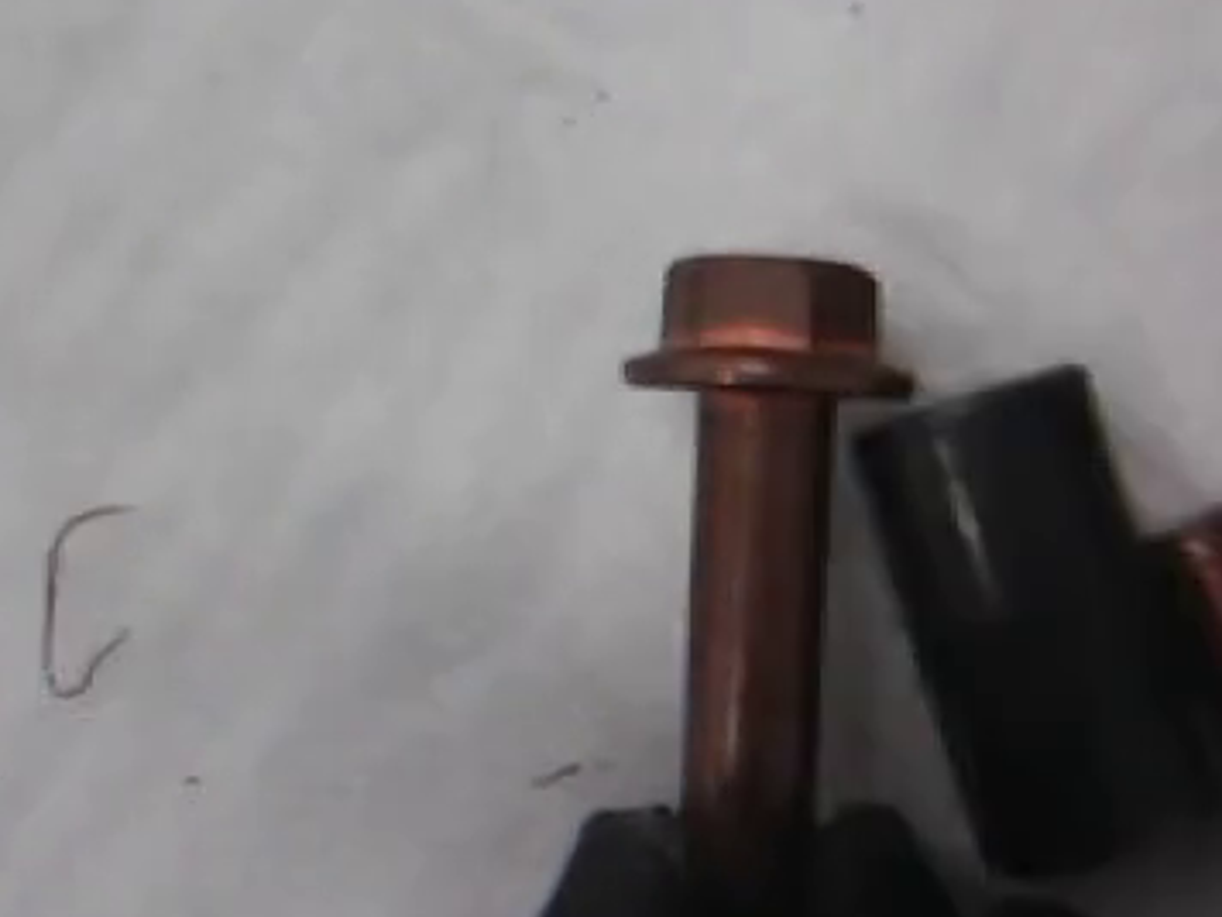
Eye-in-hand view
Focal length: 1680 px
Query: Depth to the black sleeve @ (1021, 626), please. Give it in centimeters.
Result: 11.6
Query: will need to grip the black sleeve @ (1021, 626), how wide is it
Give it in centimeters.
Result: 1.7
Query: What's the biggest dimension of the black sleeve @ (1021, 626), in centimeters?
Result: 3.4
